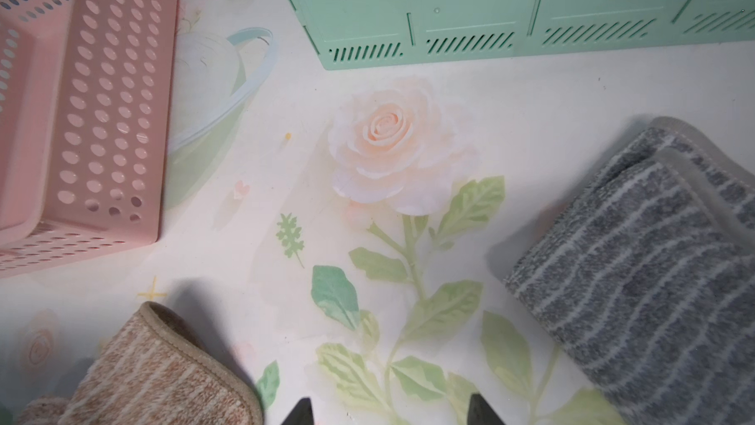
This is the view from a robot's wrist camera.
Q: Counting pixel columns from the left edge, does the yellow cross come after the middle column?
A: no
Q: Would a gripper nudging the yellow cross straight to the image's vertical midline push it left or right?
A: right
